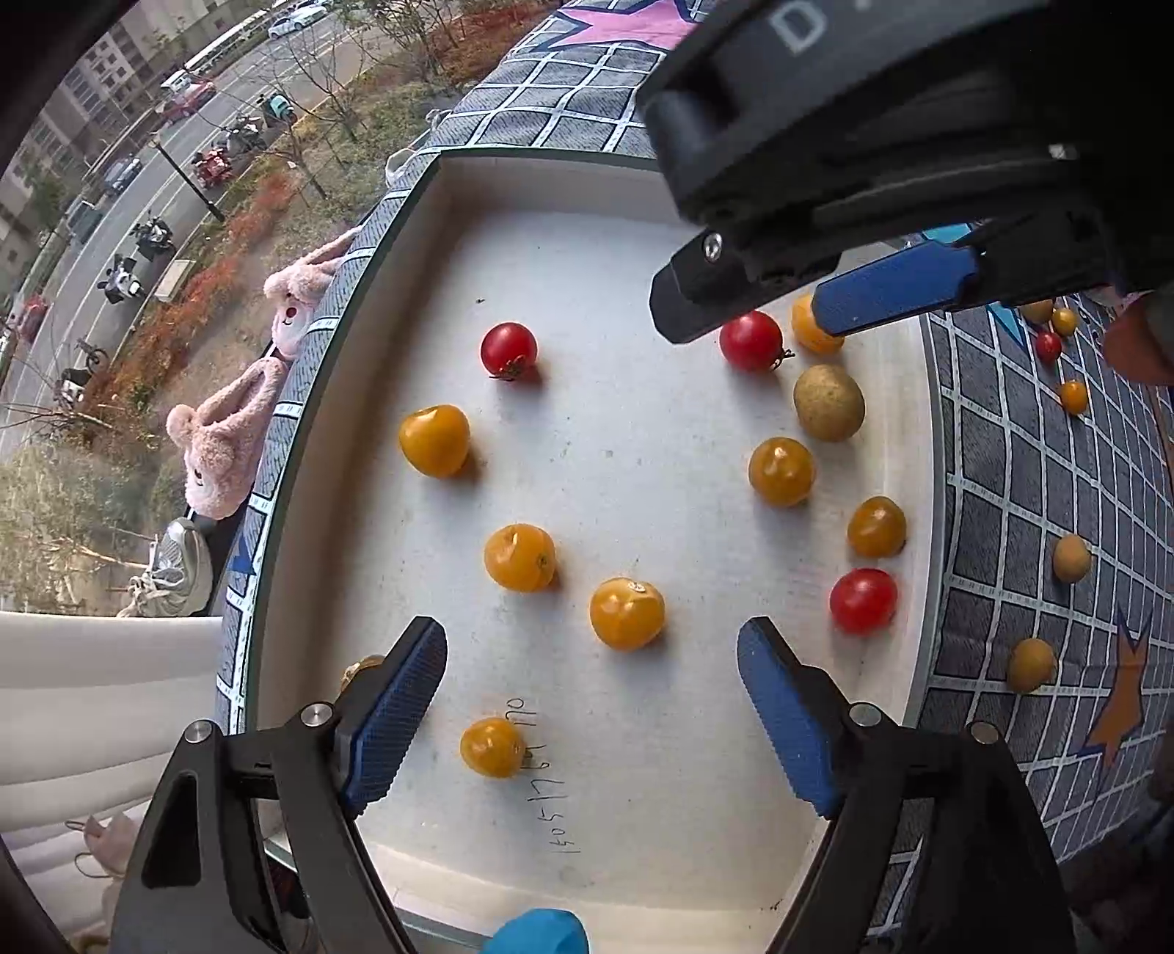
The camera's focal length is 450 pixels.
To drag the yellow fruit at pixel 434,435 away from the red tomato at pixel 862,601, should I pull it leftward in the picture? yes
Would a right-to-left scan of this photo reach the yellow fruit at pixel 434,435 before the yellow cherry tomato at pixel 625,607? no
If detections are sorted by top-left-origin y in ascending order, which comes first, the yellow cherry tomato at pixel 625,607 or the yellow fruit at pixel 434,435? the yellow fruit
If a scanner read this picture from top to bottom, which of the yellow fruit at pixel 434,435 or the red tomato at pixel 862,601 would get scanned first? the yellow fruit
